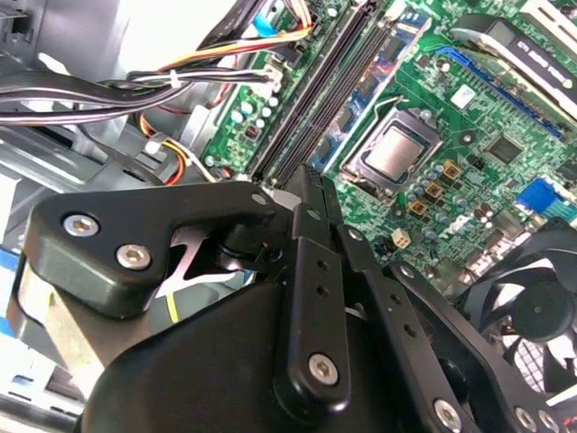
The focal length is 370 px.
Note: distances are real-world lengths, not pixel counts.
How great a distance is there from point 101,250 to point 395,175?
0.239m

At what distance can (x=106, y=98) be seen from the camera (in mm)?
184

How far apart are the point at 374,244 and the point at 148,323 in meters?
0.261

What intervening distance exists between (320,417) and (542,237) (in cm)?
23.9

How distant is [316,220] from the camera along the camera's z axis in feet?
0.405

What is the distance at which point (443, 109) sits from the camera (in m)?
0.255

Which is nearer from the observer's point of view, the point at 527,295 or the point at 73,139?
the point at 527,295

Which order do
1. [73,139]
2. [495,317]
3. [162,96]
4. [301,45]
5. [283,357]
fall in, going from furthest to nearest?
1. [73,139]
2. [495,317]
3. [301,45]
4. [162,96]
5. [283,357]

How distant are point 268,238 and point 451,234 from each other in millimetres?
240

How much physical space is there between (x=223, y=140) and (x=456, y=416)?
0.780ft

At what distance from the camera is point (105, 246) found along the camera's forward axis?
72mm

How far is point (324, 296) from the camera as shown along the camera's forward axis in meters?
0.085

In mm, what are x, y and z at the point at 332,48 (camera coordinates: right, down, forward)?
(28, -106, 231)

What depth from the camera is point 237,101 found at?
258mm

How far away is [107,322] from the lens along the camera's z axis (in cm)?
7.1

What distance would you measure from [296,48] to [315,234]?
150mm

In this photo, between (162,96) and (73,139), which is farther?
(73,139)

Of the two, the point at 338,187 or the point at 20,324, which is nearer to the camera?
the point at 20,324

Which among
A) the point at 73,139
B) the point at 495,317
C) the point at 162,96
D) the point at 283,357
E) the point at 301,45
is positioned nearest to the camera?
the point at 283,357

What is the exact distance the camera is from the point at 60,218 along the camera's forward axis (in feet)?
0.237

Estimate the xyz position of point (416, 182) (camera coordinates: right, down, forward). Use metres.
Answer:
(0.098, -0.026, 0.283)

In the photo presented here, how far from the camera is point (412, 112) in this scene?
10.01 inches

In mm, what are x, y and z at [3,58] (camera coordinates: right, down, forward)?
(-197, -109, 248)
